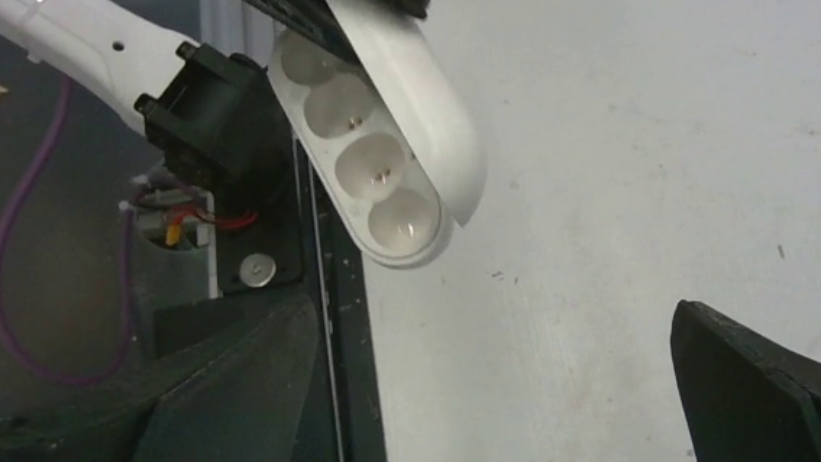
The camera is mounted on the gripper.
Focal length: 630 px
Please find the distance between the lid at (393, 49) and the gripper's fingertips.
6.4 cm
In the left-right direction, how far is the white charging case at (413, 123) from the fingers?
left by 1.5 cm
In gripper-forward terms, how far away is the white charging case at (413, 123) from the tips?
1.7 cm
